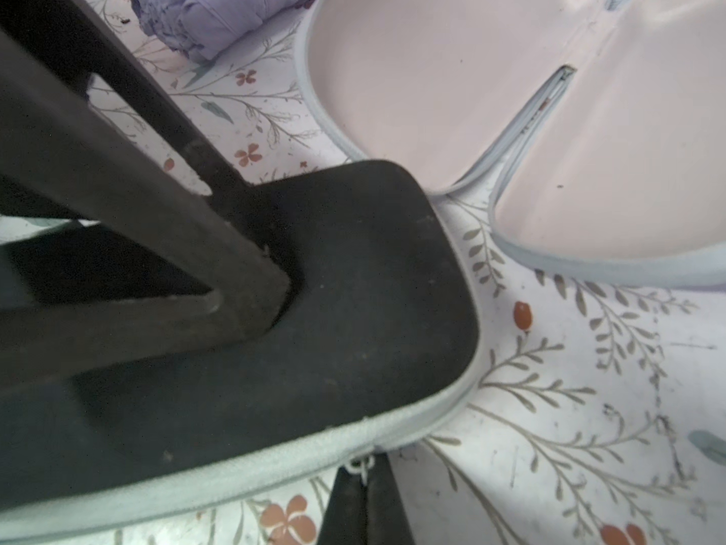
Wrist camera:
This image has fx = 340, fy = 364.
Input: Which lies at a shorter distance from the camera: the black sleeve @ column 329, row 322 or the lilac umbrella @ column 220, row 15?
Output: The black sleeve
Input: Tell me which of the table cover @ column 620, row 401 and point column 407, row 107 is more distant from the lens.
Output: Point column 407, row 107
Input: Roughly how far is point column 242, row 457 from the lilac umbrella @ column 220, row 15 in the actual scene (centimetres)?
Output: 21.6 cm
Input: How far from the black sleeve @ column 329, row 322 is the table cover @ column 620, row 401 (centimetres)?
Output: 8.9 cm
Input: In the actual world, point column 611, row 507 is how far from point column 407, row 107 (centimetres)?
Output: 14.4 cm
Input: When you look at this picture and think about how far things are from the camera, which would you say is nearer, point column 651, row 342 or point column 242, row 457?
Output: Point column 242, row 457
Input: Am I right that point column 504, row 104 is closer to the camera than point column 382, row 266, or not? Answer yes or no.
Output: No
Input: Checking: how far is point column 611, row 507 from my camera right now (centimetres)?
Output: 8.9 cm
